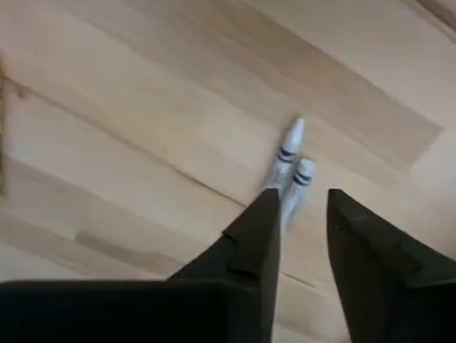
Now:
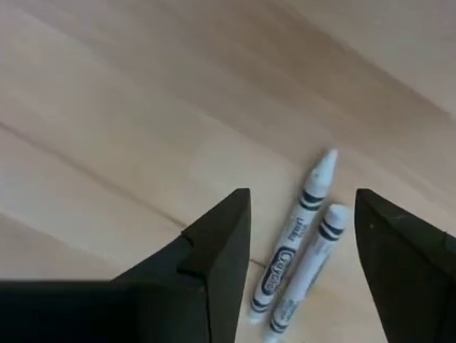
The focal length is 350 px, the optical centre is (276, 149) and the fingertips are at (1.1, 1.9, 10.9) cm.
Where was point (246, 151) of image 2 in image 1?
[238, 118]
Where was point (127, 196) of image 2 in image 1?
[146, 155]
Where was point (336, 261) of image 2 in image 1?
[306, 203]
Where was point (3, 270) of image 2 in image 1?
[45, 219]
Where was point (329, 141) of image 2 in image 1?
[298, 110]
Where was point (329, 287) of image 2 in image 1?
[302, 225]
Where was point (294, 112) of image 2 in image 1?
[272, 89]
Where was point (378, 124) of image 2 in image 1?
[332, 97]
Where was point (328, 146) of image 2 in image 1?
[297, 115]
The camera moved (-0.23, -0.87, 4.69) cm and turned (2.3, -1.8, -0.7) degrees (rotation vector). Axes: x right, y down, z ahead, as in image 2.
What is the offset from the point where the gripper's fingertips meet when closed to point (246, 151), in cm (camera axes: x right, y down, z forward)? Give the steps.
Same point in image 1: (238, 118)
Lens distortion: small
With the camera's turn undone = (238, 118) rotated by (-2.3, 1.8, 0.7) degrees = (249, 132)
Shift in y = 132 − 151 = -19 px
Pixels from centre = 132 − 149 = -17 px
Depth = (focal length × move down − pixels from centre × move ahead) ÷ shift = (350 × (-0.87) − (-17) × 4.69) ÷ (-19) = (-304.5 − (-79.73)) ÷ (-19) = -224.77 ÷ (-19) = 11.8 cm
Right of the camera = (x − centre x) × depth ÷ focal length = (246 − 276) × 11.8 ÷ 350 = -1.0 cm
Down from the camera = (y − centre y) × depth ÷ focal length = (151 − 149) × 11.8 ÷ 350 = 0.1 cm
From the fingertips = (right, down, depth) − fingertips = (-1.0, 0.1, 11.8) − (1.1, 1.9, 10.9) = (-2.1, -1.8, 0.9) cm
Is that point where the fingertips would close? maybe
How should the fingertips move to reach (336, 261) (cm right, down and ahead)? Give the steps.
Same point in image 1: (306, 203)
Lens distortion: small
With the camera's turn undone = (306, 203) rotated by (-2.3, 1.8, 0.7) degrees = (317, 218)
Shift in y = 218 − 261 = -43 px
Pixels from centre = 218 − 149 = 69 px
Depth = (focal length × move down − pixels from centre × move ahead) ÷ shift = (350 × (-0.87) − 69 × 4.69) ÷ (-43) = (-304.5 − 323.61) ÷ (-43) = -628.11 ÷ (-43) = 14.6 cm
Right of the camera = (x − centre x) × depth ÷ focal length = (336 − 276) × 14.6 ÷ 350 = 2.5 cm
Down from the camera = (y − centre y) × depth ÷ focal length = (261 − 149) × 14.6 ÷ 350 = 4.7 cm
From the fingertips = (right, down, depth) − fingertips = (2.5, 4.7, 14.6) − (1.1, 1.9, 10.9) = (1.4, 2.8, 3.7) cm
Is that point where the fingertips would close? no
